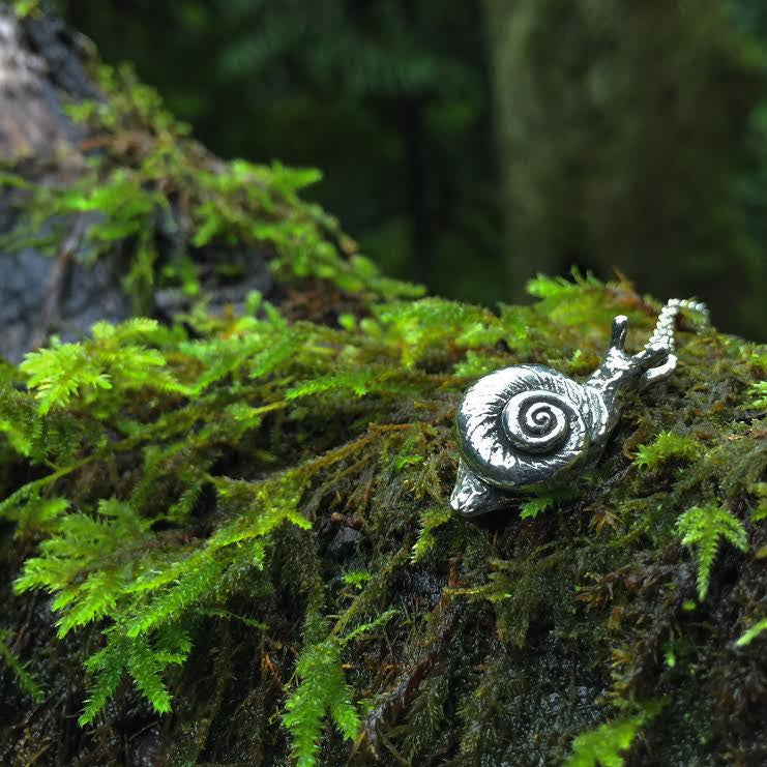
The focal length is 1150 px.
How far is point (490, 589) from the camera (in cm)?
9.9
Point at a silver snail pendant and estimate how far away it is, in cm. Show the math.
Pixel: (550, 417)
Edges: (450, 496), (705, 310)
Apparent span = √((705 - 450)² + (496 - 310)²) = 316 px
Actual span ≈ 2.8 cm
Distance from the camera = focal length × actual span / apparent span = 1150 × 2.8 / 316 = 10.2 cm
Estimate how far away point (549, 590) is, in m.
0.098
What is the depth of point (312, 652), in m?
0.102
